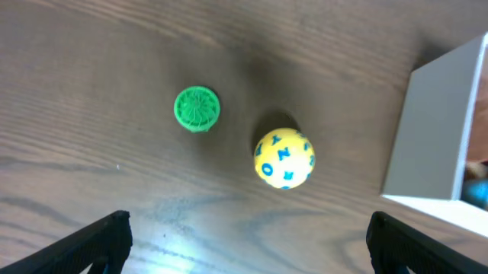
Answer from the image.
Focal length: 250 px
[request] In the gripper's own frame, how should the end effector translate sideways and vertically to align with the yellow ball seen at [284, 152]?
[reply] right by 3.8 cm, down by 5.0 cm
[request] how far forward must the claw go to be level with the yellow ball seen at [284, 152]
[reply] about 14.5 cm
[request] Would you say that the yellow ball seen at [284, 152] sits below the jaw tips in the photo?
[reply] no
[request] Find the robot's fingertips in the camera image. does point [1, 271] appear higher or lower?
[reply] lower
